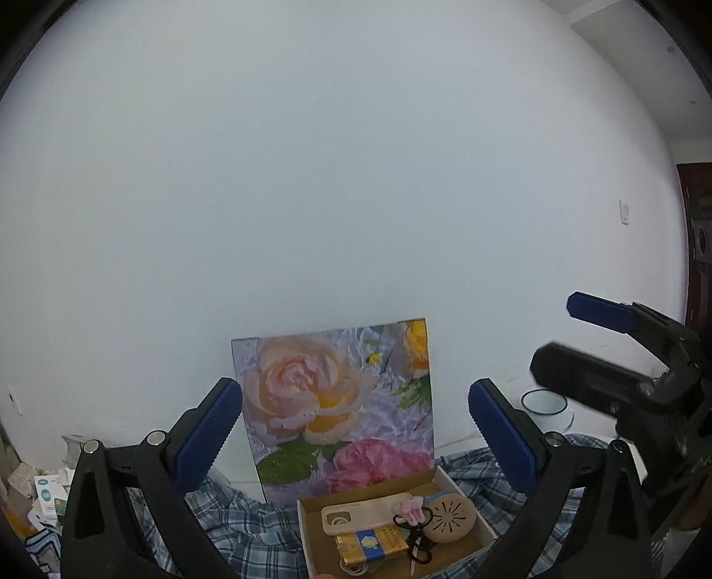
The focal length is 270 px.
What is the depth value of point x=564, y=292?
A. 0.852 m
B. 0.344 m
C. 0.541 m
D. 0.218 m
C. 0.541 m
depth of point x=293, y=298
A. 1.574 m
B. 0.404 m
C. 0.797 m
B. 0.404 m
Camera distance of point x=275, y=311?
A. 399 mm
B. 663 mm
A. 399 mm
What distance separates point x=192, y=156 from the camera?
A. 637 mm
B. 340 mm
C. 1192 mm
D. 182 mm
B. 340 mm
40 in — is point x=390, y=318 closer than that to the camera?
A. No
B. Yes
B. Yes
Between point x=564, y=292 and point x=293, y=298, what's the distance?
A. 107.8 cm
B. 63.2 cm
B. 63.2 cm
